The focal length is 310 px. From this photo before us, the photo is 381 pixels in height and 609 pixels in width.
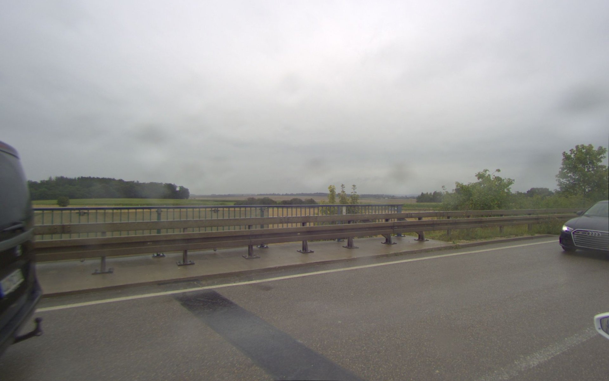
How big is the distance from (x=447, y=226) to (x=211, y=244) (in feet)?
23.5

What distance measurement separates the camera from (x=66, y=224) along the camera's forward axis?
6.05 ft

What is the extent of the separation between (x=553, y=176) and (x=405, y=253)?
82.0 feet

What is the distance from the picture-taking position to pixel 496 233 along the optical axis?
10.9 metres

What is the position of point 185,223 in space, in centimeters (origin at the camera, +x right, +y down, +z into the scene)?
(-234, 57, 600)

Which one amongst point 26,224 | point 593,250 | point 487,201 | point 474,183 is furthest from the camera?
point 474,183

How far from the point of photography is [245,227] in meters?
6.41

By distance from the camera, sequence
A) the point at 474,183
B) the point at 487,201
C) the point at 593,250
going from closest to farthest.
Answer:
1. the point at 593,250
2. the point at 487,201
3. the point at 474,183

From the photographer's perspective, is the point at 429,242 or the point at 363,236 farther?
the point at 363,236

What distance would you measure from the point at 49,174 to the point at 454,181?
62.9 feet

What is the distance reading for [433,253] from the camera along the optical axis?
7750 millimetres

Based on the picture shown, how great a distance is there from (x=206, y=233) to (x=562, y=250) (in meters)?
9.40

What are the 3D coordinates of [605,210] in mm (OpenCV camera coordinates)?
(9267, 545, 9691)

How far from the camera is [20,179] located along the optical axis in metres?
1.81

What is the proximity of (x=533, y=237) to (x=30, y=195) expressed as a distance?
12884mm

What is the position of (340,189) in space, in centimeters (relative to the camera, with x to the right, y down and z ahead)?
(157, -15, 1446)

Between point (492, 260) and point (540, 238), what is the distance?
5.13 metres

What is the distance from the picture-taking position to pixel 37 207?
6.21 feet

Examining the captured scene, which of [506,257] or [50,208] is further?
[506,257]

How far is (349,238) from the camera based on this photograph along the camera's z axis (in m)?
7.98

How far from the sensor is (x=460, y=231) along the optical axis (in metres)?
10.4

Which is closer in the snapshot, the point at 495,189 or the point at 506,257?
the point at 506,257

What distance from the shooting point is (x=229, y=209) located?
23.8ft
